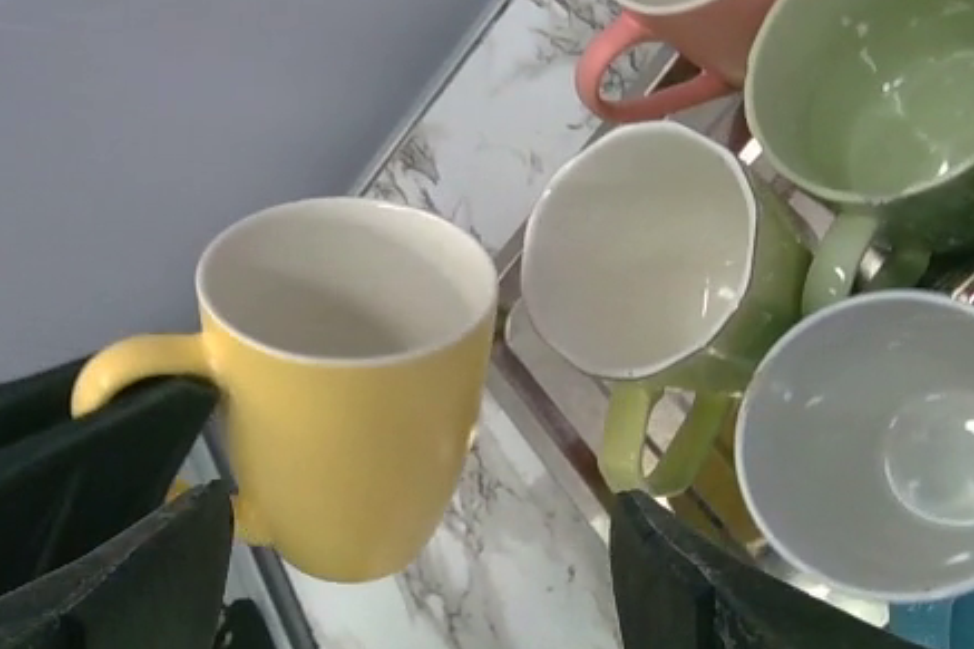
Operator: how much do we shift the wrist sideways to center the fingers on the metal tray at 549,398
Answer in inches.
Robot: Right: 2.1 inches.
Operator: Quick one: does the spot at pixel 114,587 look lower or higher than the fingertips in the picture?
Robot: Lower.
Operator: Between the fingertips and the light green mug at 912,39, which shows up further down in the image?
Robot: The fingertips.
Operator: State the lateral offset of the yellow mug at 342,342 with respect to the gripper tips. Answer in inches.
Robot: Left: 1.1 inches.
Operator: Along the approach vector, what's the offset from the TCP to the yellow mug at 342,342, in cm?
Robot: 10.5 centimeters.
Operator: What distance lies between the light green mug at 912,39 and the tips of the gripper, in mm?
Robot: 265 millimeters.
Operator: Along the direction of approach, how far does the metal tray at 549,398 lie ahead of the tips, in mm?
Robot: 190 millimeters.
